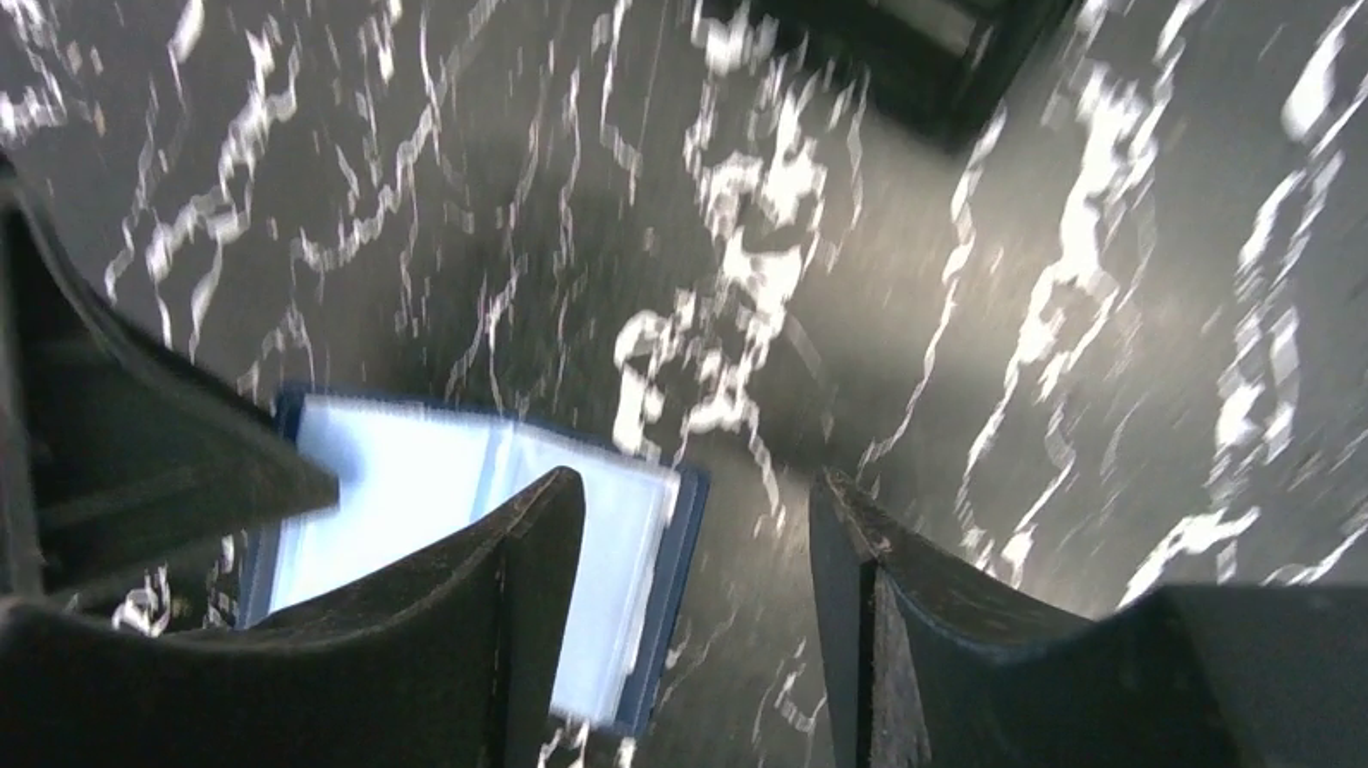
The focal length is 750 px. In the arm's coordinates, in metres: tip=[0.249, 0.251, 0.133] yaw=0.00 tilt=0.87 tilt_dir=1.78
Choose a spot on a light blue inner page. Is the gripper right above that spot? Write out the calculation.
Light blue inner page: pixel (432, 464)
Where the gripper would land: (781, 437)
Gap right in the picture ~ -0.123 m
Gap up in the picture ~ -0.009 m
Picture right, in the arm's axes = (cos(yaw), sin(yaw)) = (cos(0.00), sin(0.00)) = (1.000, 0.000)
Picture up, in the arm's axes = (-sin(yaw), cos(yaw)) = (0.000, 1.000)
Move = gap right * picture right + gap up * picture up = -0.123 * (1.000, 0.000) + (-0.009) * (0.000, 1.000) = (-0.123, -0.009) m
Target = tip + move = (0.249, 0.251) + (-0.123, -0.009) = (0.126, 0.242) m
Distance to move = sqrt((-0.123)**2 + (-0.009)**2) = 0.123 m
Lined up (within 0.02 m)? 0.123 >= 0.02, so no
